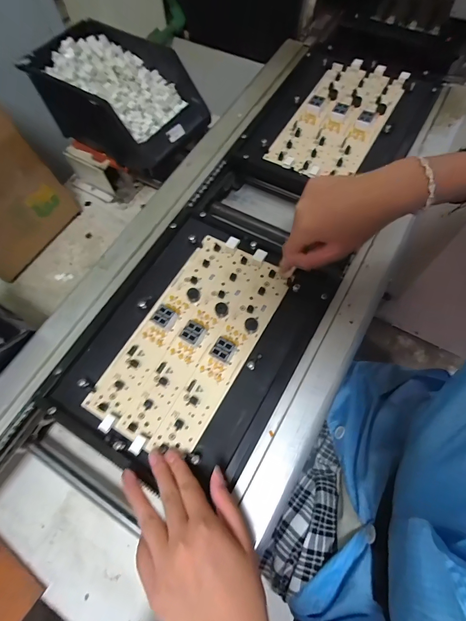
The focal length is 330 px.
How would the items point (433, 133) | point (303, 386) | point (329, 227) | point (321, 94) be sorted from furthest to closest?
point (321, 94), point (433, 133), point (303, 386), point (329, 227)

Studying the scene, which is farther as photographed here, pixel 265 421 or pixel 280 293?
pixel 280 293

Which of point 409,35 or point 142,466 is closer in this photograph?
point 142,466

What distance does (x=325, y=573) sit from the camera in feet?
1.374

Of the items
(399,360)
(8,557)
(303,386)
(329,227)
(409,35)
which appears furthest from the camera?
(399,360)

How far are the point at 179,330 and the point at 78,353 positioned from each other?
12.1cm

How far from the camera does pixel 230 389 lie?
360 mm

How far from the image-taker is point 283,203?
0.593m

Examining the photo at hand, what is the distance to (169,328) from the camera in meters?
0.392

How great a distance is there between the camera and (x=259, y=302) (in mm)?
401

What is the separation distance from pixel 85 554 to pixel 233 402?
0.885ft

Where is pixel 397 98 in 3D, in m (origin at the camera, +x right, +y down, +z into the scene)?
(0.273, -0.351, 0.542)

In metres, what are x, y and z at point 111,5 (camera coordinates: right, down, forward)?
(-0.297, -0.745, 0.799)

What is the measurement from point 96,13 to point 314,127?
72.2 cm

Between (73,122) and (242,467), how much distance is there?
59.0 centimetres

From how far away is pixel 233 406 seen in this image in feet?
1.153

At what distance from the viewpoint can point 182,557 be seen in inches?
9.30

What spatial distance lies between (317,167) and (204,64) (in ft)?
1.636

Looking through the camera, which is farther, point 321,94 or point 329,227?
point 321,94

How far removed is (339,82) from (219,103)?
352 millimetres

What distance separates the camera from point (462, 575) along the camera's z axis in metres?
0.187

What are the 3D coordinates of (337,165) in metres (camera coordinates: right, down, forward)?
(0.154, -0.213, 0.479)

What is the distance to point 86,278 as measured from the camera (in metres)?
0.416
